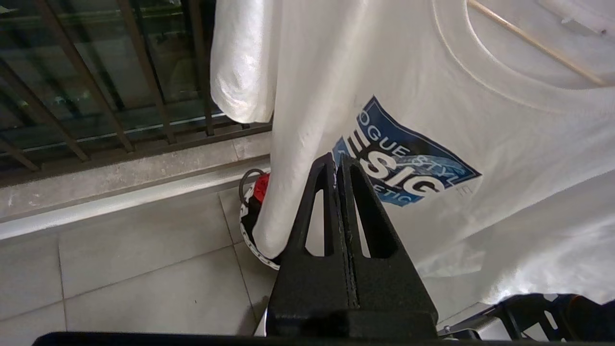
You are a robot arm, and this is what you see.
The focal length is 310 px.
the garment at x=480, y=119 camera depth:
24.8 centimeters
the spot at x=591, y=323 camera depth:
48.4 centimeters
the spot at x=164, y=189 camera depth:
98.3 centimeters
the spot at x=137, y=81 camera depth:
78.1 centimeters
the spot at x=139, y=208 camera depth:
102.1 centimeters
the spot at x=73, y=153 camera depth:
84.6 centimeters
